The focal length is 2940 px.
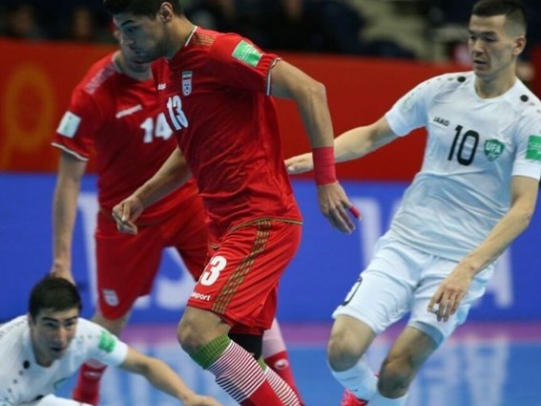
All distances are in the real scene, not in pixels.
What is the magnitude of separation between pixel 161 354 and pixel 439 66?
8458 mm

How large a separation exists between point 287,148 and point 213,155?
16.7 m

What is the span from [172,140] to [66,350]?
2800mm

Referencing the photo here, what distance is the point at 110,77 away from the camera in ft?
57.3

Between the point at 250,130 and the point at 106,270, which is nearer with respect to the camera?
the point at 250,130

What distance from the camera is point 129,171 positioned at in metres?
17.7

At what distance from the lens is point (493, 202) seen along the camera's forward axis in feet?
51.6

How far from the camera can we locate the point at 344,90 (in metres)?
31.5

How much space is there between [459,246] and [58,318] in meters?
2.40

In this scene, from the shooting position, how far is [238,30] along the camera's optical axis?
32.2m

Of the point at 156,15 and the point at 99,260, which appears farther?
the point at 99,260

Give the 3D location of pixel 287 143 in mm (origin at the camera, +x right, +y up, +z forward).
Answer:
(178, 615, 30545)

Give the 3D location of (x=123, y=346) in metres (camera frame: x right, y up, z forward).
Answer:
(-0.78, -0.76, 15.64)

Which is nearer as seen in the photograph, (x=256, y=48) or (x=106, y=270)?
(x=256, y=48)

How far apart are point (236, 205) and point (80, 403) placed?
2.83 metres

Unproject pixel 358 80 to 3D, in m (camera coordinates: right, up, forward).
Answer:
(0.95, 1.32, 31.66)

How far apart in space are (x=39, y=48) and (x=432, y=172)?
501 inches

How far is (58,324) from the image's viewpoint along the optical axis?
14513 millimetres

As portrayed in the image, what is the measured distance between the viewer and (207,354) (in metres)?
13.3

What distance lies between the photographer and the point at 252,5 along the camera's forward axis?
3425 cm

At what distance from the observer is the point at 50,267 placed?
27.6 meters
